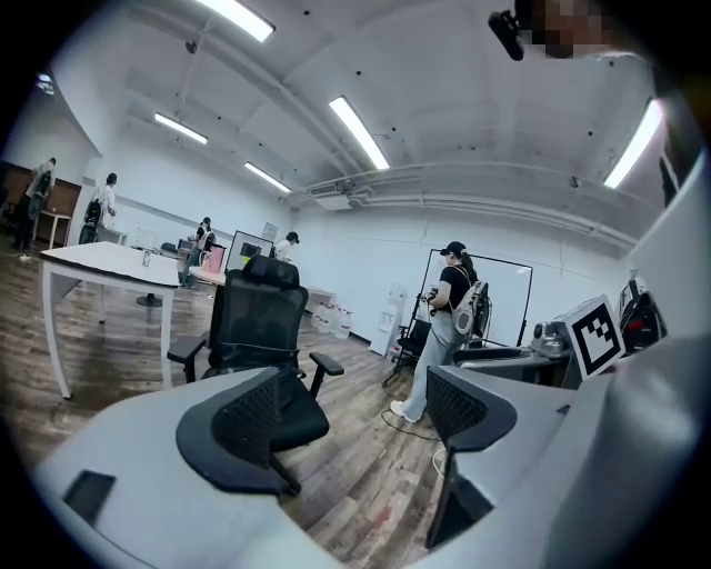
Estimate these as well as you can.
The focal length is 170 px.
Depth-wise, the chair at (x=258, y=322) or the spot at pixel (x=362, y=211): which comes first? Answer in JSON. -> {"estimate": "chair at (x=258, y=322)"}
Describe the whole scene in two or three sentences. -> This is a wide fisheye view of a large, bright room with white walls, a wood-look floor and long lights overhead. Several people are standing around, some wearing backpacks, among tables, office chairs and a whiteboard. The jaws of a gripper fill the bottom of the view.
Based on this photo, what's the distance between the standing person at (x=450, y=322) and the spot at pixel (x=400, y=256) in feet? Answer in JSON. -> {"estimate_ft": 7.1}
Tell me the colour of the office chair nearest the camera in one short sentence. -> The chair is black.
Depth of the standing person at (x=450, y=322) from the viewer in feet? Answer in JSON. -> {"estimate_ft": 3.9}
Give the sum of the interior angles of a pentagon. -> 540 degrees
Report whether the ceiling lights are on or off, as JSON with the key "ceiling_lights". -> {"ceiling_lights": "on"}
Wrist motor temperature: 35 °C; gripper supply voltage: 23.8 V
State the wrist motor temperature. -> 35 °C
